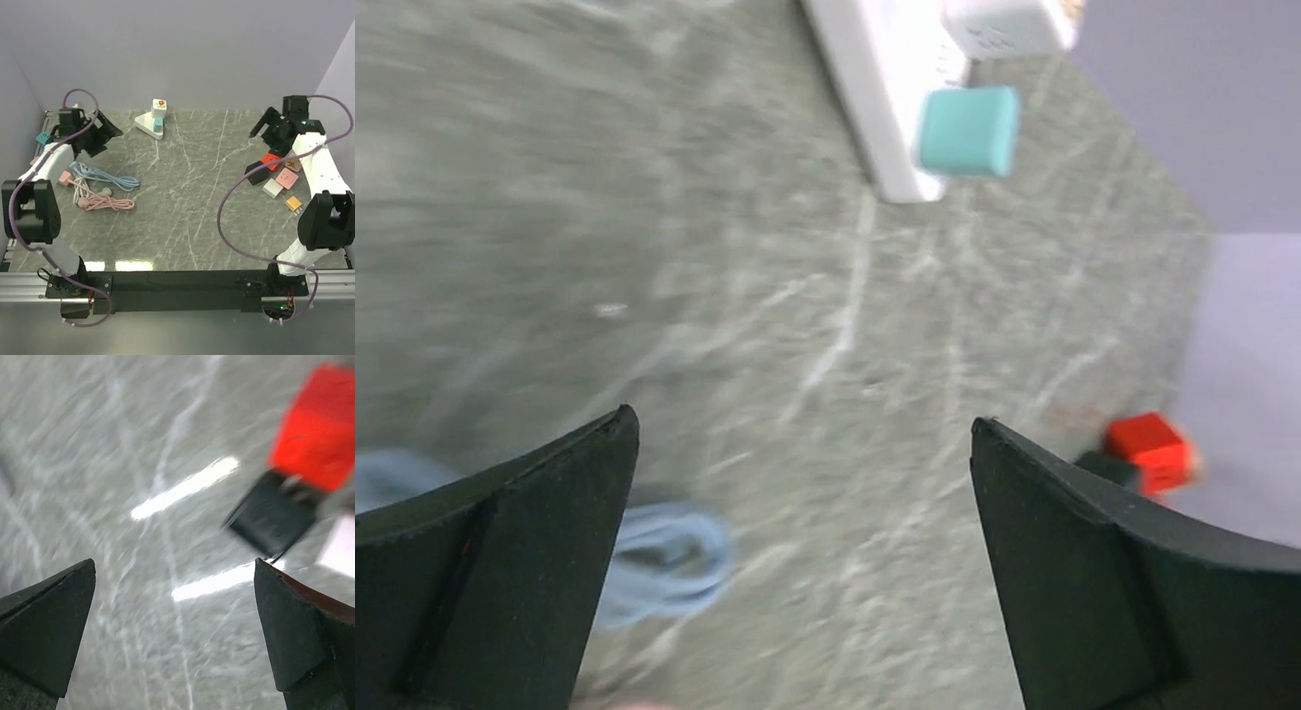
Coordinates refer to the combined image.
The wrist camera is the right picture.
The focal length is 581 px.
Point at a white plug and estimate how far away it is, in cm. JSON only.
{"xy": [1006, 27], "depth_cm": 29.4}
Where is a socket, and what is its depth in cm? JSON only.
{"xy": [866, 75], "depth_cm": 28.8}
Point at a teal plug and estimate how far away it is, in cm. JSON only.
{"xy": [968, 131], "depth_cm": 29.5}
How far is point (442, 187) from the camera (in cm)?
20.7
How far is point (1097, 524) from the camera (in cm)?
8.1
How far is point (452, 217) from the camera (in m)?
0.21
